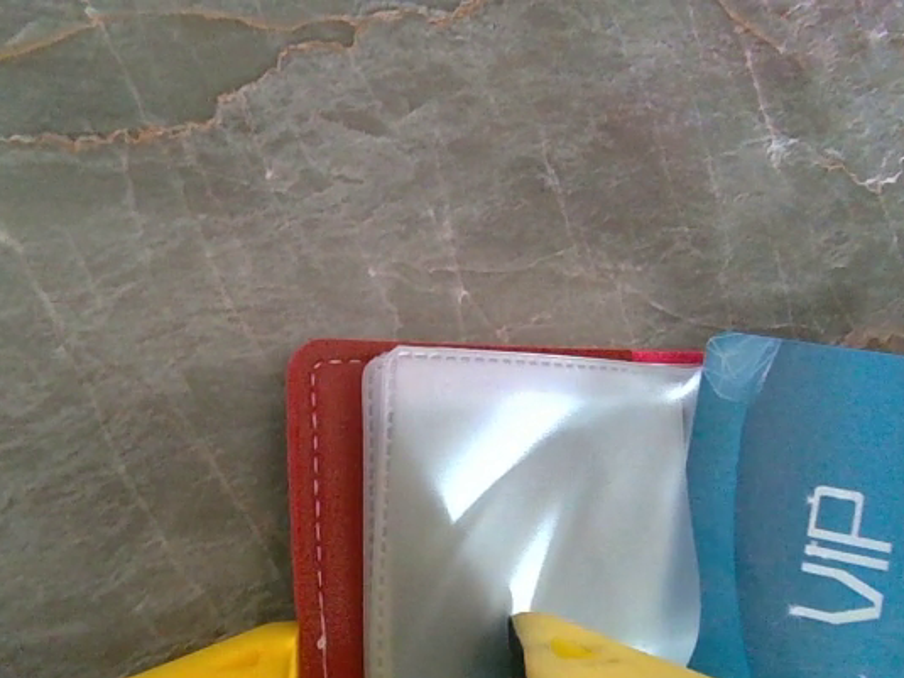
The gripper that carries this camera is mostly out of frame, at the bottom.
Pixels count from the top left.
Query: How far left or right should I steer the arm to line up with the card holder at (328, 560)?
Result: 1.2 cm to the left.
